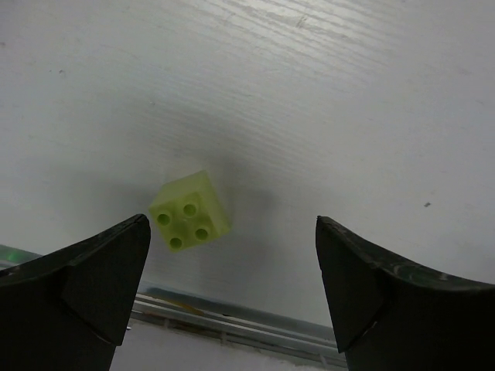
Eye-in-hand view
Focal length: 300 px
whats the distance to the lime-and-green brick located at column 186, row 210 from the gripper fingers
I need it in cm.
About 3.2 centimeters.
